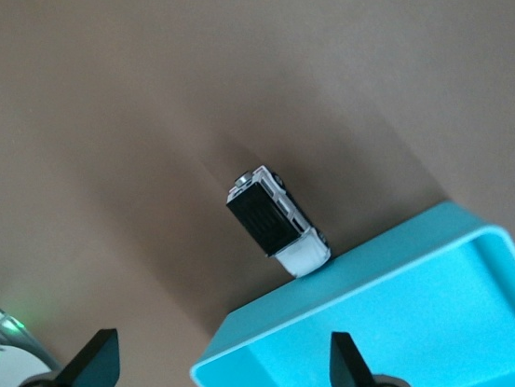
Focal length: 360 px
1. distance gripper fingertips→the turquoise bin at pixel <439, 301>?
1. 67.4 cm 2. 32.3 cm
2
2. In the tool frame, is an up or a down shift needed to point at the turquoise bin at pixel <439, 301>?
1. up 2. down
2
